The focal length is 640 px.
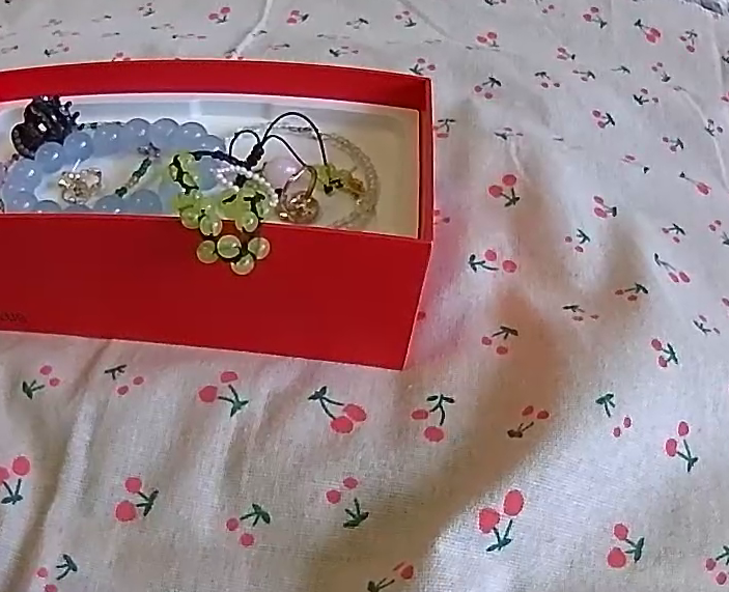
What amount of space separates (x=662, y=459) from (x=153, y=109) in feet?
0.714

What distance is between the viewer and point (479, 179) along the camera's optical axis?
26.7 cm

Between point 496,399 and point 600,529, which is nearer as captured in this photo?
point 600,529

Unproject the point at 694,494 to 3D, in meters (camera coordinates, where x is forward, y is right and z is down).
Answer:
(0.181, 0.109, 0.058)

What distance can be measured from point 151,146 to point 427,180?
0.098 meters

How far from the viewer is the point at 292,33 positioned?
342 millimetres

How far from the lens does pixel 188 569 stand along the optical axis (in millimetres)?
159

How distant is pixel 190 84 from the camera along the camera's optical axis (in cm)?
23.0

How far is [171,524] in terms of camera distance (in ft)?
0.548

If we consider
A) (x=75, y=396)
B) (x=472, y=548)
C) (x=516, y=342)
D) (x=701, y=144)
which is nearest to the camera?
(x=472, y=548)

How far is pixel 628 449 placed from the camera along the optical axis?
18.1cm

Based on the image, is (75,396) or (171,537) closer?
(171,537)

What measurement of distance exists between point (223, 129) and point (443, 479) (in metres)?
0.144

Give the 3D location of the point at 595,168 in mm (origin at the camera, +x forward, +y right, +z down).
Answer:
(276, 105, -62)

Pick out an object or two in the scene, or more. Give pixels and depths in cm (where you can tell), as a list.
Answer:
- green bead string (229, 226)
- pale blue bead bracelet (111, 156)
- red box (172, 290): 18.5 cm

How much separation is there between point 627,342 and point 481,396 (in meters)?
0.054

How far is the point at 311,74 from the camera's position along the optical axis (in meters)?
0.227

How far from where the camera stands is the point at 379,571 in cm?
15.8
